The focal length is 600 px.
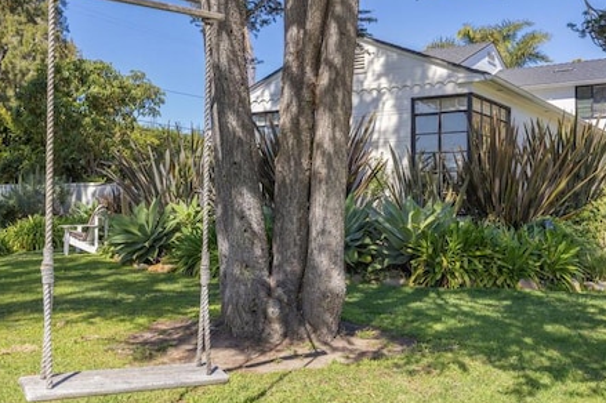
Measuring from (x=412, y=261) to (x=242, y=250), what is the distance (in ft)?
13.1

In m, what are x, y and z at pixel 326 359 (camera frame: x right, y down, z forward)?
(0.19, 1.28, 4.90)

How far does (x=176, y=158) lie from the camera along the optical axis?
39.2 ft

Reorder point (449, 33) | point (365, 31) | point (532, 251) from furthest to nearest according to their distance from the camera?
point (449, 33)
point (365, 31)
point (532, 251)

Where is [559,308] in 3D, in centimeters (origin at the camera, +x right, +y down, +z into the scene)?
(292, 121, 688)

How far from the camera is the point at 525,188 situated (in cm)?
1036

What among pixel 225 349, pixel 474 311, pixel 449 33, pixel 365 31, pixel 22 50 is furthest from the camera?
pixel 449 33

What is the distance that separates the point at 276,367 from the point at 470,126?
31.6ft

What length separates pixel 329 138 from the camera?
5.22 metres

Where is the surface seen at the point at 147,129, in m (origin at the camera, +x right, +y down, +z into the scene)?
(-7.22, -3.36, 27.89)

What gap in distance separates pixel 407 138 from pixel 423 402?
40.6 ft

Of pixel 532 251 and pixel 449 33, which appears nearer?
pixel 532 251

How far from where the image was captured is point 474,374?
455 centimetres

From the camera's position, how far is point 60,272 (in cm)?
999

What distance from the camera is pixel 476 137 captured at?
36.1ft

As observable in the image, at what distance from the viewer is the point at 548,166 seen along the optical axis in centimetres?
1036

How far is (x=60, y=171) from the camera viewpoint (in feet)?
79.5

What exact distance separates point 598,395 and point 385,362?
153 centimetres

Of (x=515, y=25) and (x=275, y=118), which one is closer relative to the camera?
(x=275, y=118)

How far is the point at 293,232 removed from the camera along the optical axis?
5.32 m

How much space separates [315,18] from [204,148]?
2.18 m

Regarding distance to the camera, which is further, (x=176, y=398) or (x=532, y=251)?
(x=532, y=251)

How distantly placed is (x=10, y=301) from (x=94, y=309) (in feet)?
4.34
